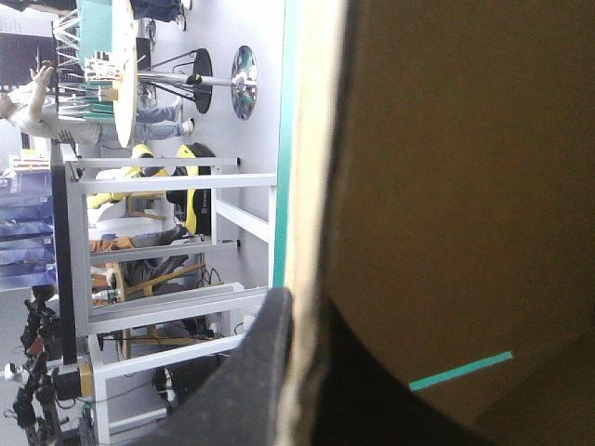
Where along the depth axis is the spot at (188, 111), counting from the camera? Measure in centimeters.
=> 368.1 centimeters.
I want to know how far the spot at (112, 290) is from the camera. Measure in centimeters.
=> 330.8 centimeters.
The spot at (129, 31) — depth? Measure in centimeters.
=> 219.8 centimeters.
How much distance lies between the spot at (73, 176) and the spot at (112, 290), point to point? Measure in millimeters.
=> 1803 millimeters.
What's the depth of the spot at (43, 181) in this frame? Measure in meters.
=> 2.076 meters.
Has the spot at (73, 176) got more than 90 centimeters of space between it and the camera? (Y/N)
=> Y.
